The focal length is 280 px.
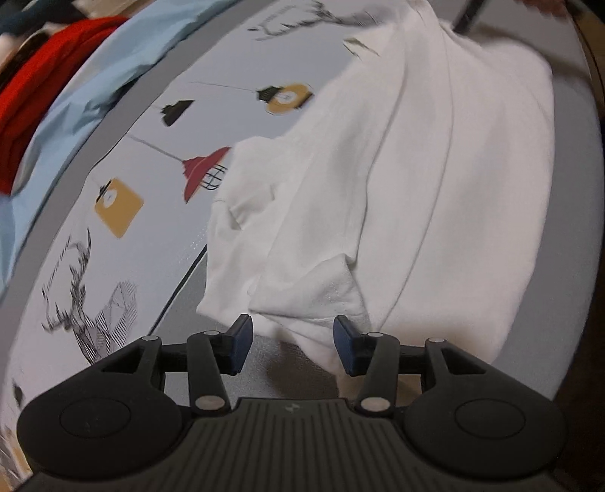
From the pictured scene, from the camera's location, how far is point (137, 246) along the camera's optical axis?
29.9 centimetres

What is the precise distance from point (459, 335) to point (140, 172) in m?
0.408

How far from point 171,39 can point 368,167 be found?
1.976 ft

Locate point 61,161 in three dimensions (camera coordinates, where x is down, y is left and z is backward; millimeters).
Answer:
(-208, 513, -450)

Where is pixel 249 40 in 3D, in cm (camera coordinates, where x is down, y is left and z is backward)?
(-37.7, 7.4, -39.0)

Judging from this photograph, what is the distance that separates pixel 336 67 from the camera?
0.985 feet

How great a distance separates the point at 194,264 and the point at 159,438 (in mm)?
234

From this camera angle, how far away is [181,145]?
1.091 feet

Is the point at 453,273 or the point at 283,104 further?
the point at 283,104

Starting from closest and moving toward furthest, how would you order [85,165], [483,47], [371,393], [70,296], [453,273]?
[371,393] < [453,273] < [483,47] < [70,296] < [85,165]

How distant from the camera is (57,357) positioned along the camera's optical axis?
0.978ft

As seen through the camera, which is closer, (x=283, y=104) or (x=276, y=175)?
(x=276, y=175)

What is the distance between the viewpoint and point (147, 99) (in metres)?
0.419

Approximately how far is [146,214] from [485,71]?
44.9 centimetres

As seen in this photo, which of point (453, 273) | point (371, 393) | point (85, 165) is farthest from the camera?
point (85, 165)

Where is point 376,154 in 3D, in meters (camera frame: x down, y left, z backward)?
(-0.084, -0.072, -0.222)

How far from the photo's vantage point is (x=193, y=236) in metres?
0.278

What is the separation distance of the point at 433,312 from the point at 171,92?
492mm

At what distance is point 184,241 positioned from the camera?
280 mm

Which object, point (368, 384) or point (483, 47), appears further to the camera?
point (483, 47)

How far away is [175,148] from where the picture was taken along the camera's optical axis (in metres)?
0.335

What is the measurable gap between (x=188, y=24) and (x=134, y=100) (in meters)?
0.253

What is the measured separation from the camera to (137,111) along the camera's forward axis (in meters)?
0.415
